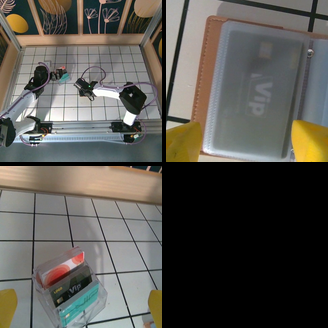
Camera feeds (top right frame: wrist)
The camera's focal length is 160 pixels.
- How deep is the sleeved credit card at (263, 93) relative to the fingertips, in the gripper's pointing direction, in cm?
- 2.8 cm
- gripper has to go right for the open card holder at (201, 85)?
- no
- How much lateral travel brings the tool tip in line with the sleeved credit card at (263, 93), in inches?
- 0.5 in right
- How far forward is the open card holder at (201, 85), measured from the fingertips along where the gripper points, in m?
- 0.036 m
